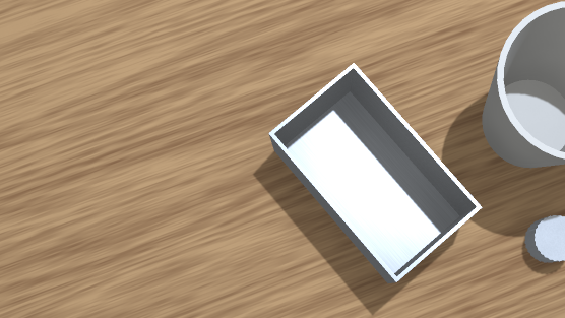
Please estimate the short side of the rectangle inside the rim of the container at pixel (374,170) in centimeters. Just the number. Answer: 5.3
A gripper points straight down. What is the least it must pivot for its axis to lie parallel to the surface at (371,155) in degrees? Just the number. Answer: 90
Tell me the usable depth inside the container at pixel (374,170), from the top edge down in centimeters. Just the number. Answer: 5.1
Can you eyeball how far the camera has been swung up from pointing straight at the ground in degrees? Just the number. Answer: 9
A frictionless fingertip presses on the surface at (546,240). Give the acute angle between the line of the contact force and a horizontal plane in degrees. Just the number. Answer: 90
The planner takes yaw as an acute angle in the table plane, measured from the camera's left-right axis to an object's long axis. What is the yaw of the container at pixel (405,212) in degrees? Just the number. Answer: 50
